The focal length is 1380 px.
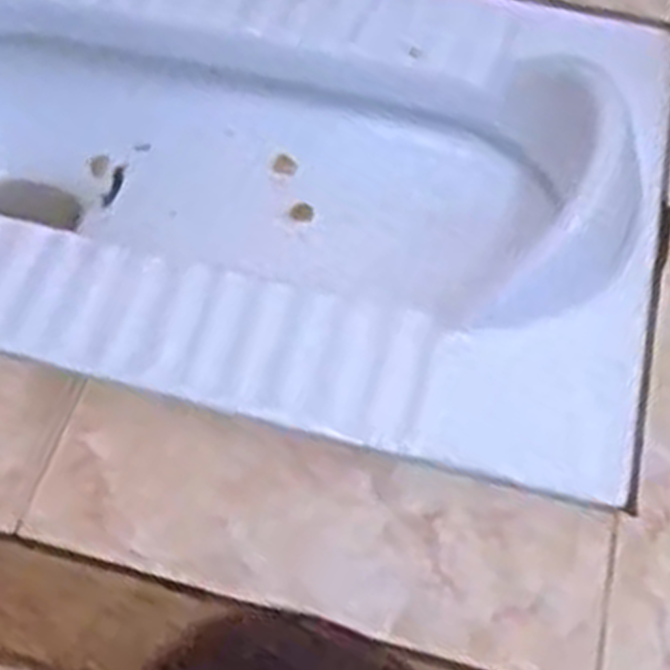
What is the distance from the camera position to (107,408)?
76.9 cm

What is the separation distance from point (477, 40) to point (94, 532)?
461 millimetres

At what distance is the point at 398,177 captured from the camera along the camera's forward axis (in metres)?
0.99

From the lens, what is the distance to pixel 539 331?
0.82 metres

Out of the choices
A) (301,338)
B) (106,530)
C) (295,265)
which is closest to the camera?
(106,530)

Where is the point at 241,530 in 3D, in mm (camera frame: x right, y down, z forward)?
(-50, 102, 743)

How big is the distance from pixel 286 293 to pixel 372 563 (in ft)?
0.59

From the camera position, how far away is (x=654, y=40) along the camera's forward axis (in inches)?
39.24

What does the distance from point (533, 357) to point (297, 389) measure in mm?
136

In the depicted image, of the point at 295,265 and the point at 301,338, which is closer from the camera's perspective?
the point at 301,338

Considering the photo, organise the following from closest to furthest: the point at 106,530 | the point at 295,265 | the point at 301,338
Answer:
the point at 106,530
the point at 301,338
the point at 295,265

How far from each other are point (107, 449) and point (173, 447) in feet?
0.12

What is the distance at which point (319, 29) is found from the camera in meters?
1.01

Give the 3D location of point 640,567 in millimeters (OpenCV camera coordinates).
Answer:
(154, 116, 742)

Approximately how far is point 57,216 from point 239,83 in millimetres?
173

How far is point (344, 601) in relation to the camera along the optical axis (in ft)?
2.36

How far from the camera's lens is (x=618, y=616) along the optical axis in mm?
721

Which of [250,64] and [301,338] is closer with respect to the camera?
[301,338]

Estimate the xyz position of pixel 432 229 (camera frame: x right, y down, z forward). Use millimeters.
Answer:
(67, -73, 964)

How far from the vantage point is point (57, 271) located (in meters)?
0.85

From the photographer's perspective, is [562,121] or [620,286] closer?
[620,286]

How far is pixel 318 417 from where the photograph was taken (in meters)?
0.81

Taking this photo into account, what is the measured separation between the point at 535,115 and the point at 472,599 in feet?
1.29
